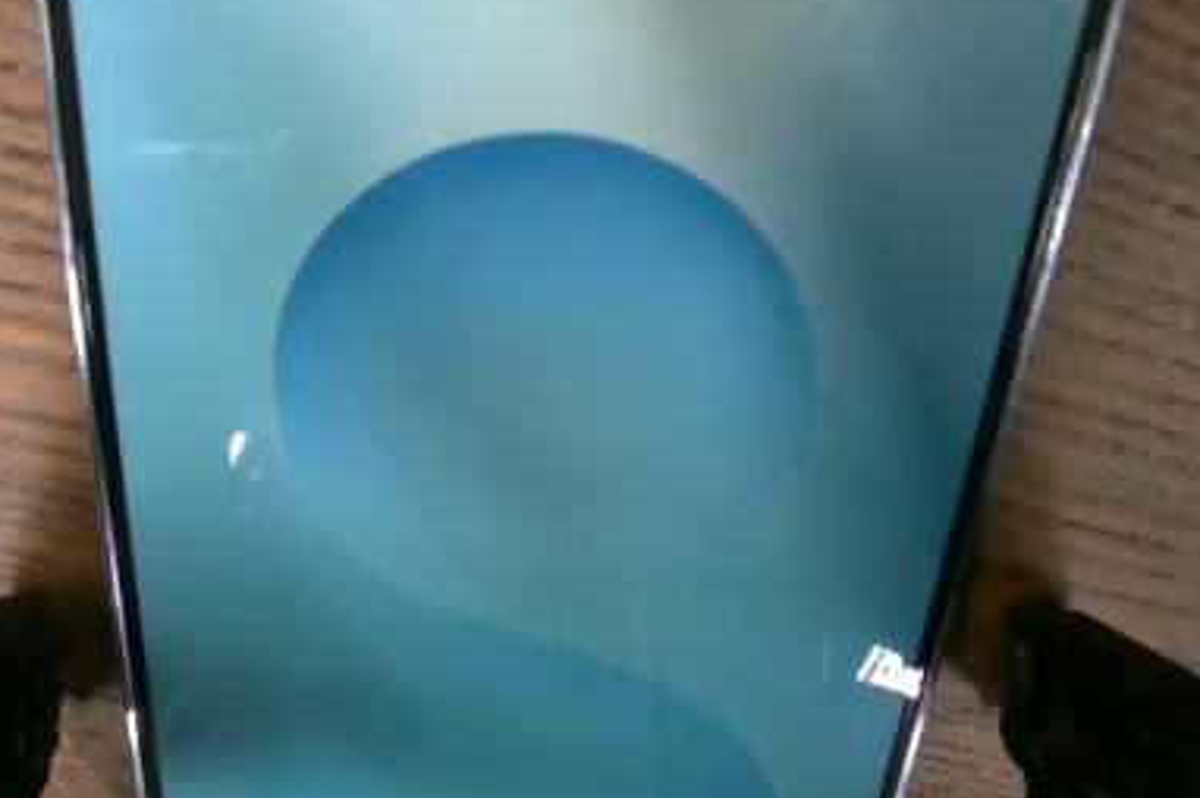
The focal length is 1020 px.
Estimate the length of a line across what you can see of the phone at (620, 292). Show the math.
Actual size: about 7.7 cm
Endpoints: (73, 292), (1041, 292)
Size in the image = 1041 - 73 = 968 px
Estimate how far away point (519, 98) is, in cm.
7.1
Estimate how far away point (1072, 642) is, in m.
0.089
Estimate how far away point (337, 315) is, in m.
0.078
